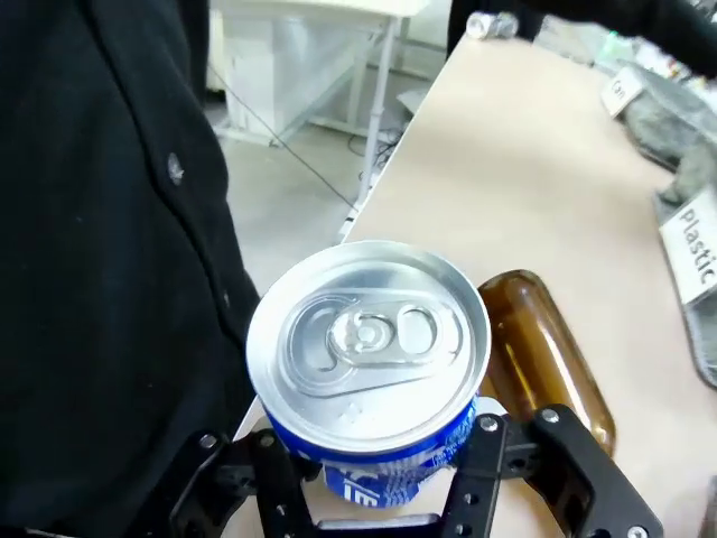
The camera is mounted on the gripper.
<question>Quick one: depth of the surface at (643,182)?
A. 94.1 cm B. 41.8 cm C. 27.9 cm D. 62.7 cm</question>
<answer>B.</answer>
<question>Is the surface at (677,188) at a shallower depth than the blue can at (369,356)?
A. No B. Yes</question>
<answer>A.</answer>
<question>If you stretched a string from the blue can at (369,356) straight to the surface at (607,149), how long would it be?
A. 13.0 cm B. 26.2 cm C. 106.0 cm D. 52.7 cm</question>
<answer>D.</answer>
<question>Estimate how far from the lens the surface at (571,372) is.
A. 29.7 cm B. 11.6 cm C. 47.6 cm D. 18.5 cm</question>
<answer>D.</answer>
<question>need distance the surface at (459,167) to the surface at (329,90)
A. 114.4 cm B. 204.9 cm C. 63.8 cm D. 35.6 cm</question>
<answer>B.</answer>
<question>How long would a straight line from the surface at (459,392) to the surface at (677,188) be?
A. 77.4 cm B. 44.7 cm</question>
<answer>B.</answer>
<question>Between the surface at (607,149) and the surface at (329,90), which is at greater depth?
A. the surface at (329,90) B. the surface at (607,149)</question>
<answer>A.</answer>
<question>What is the depth value of the surface at (459,392)?
A. 14.6 cm B. 23.4 cm C. 9.1 cm</question>
<answer>C.</answer>
